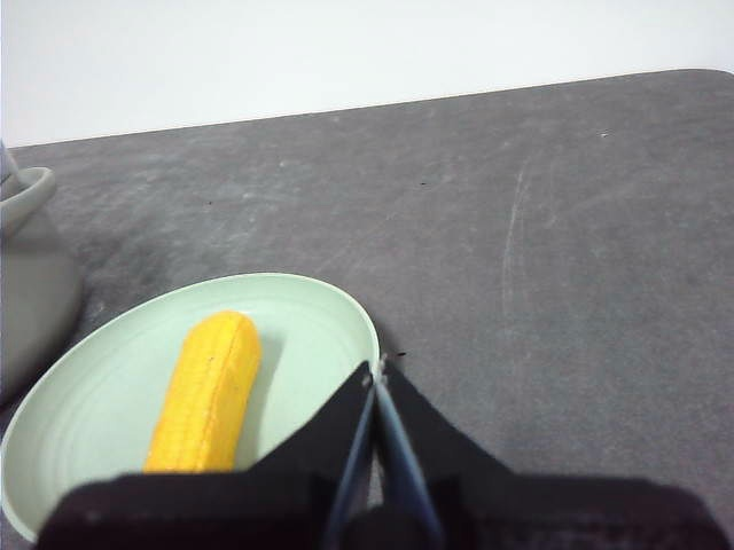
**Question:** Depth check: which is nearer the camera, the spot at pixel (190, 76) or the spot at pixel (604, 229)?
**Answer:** the spot at pixel (604, 229)

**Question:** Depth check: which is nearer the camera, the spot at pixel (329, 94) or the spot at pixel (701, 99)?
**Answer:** the spot at pixel (701, 99)

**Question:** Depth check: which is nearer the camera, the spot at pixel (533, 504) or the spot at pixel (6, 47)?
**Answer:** the spot at pixel (533, 504)

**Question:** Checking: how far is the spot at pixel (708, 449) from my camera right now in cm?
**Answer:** roughly 23.2 cm

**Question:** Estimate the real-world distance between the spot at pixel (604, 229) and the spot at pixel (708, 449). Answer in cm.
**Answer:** roughly 19.3 cm

